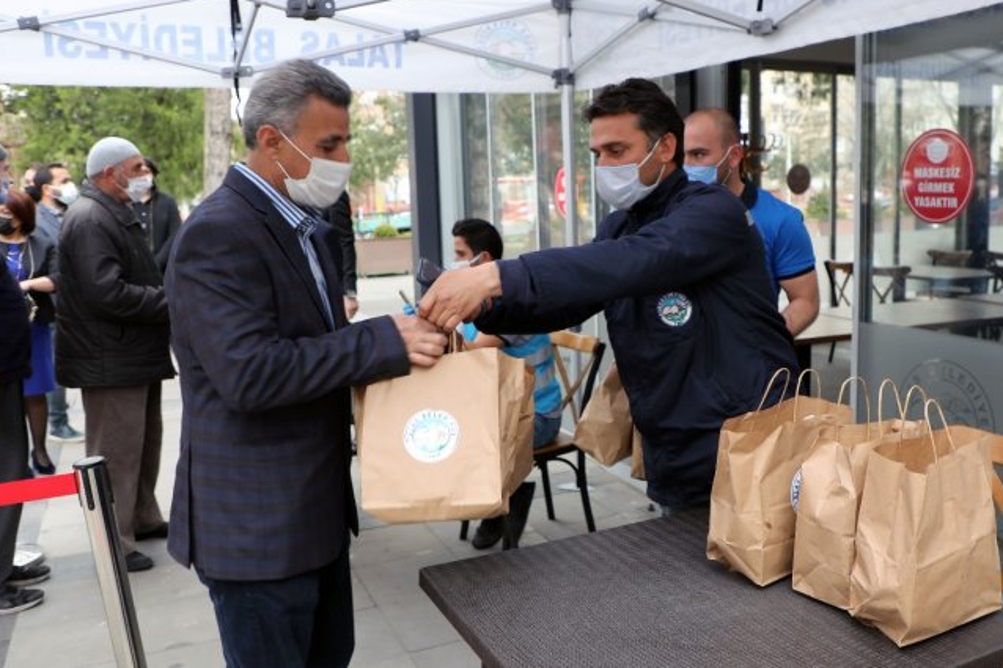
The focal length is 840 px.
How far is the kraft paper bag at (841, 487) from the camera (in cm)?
141.0
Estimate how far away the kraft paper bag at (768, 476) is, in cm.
151.9
